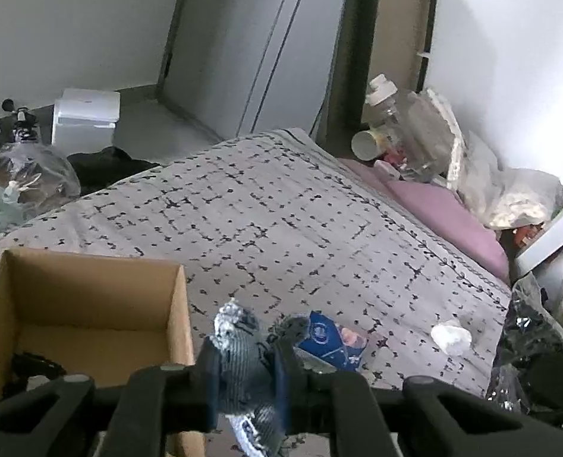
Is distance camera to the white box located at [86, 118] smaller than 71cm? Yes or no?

No.

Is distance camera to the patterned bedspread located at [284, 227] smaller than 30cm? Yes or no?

No.

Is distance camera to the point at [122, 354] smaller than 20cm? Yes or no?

No.

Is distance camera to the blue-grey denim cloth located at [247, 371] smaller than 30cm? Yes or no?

Yes.

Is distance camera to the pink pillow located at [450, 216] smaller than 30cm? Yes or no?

No.

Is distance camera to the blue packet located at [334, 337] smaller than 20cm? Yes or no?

No.

